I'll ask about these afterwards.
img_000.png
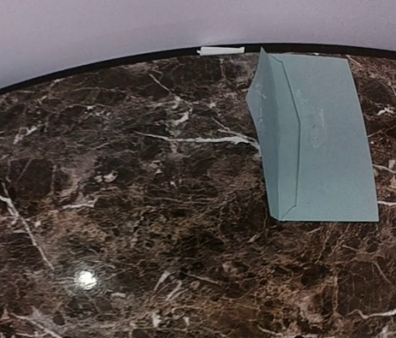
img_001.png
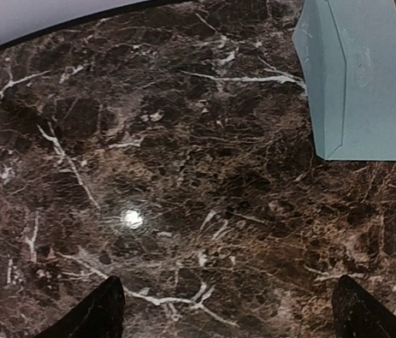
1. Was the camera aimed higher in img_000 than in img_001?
Yes.
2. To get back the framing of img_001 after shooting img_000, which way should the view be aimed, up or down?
Down.
